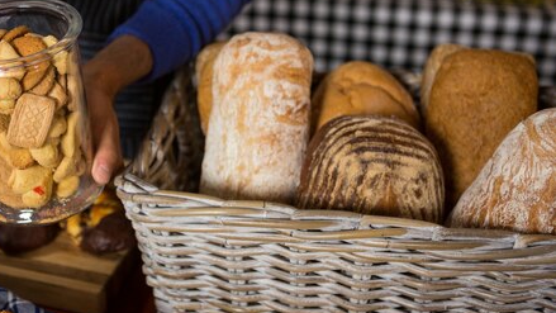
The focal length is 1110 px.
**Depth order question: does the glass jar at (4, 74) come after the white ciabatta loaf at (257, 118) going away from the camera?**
No

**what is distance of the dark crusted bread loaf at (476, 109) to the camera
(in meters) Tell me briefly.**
1.36 metres or so.

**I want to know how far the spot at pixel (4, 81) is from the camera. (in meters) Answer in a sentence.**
The spot at pixel (4, 81) sits about 1.17 metres away.

